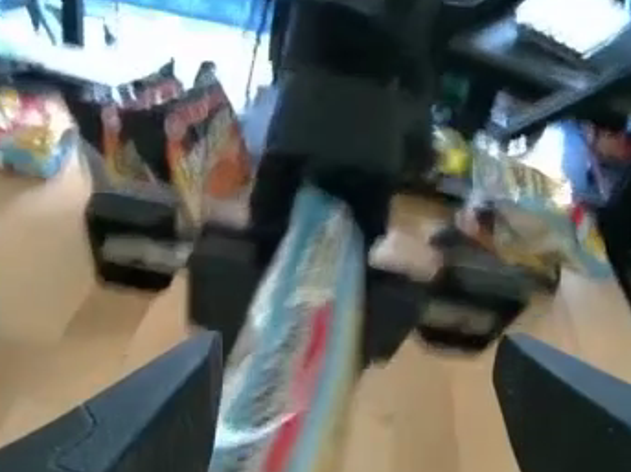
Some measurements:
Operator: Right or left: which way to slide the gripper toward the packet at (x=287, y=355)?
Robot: Easy: left.
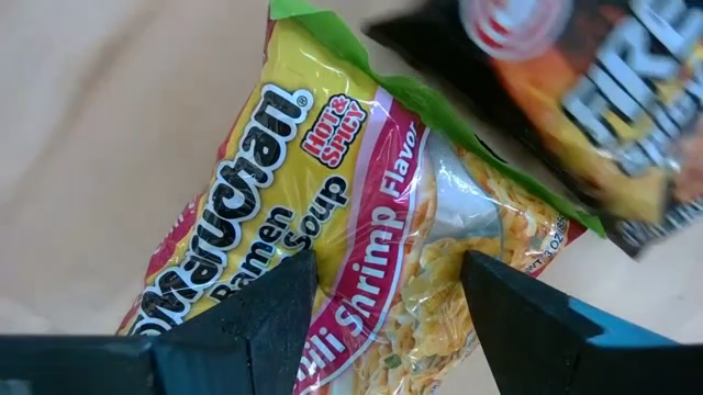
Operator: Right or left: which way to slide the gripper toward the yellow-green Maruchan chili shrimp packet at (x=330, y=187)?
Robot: Easy: left.
